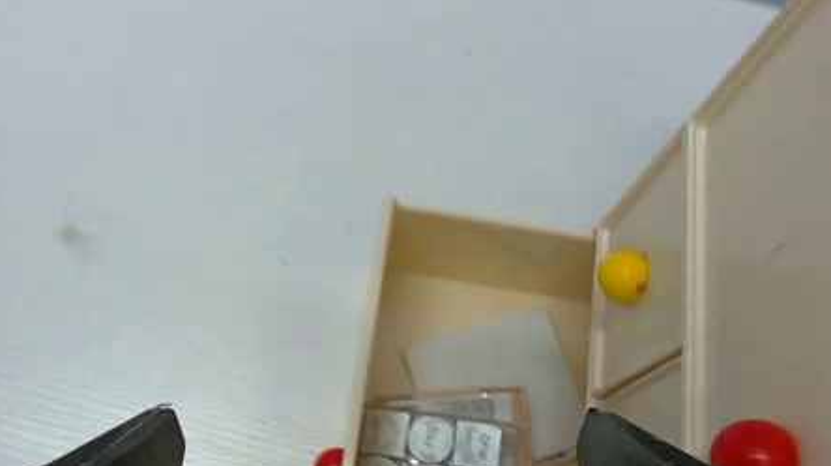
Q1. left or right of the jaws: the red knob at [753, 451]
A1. For the red knob at [753, 451], it's right.

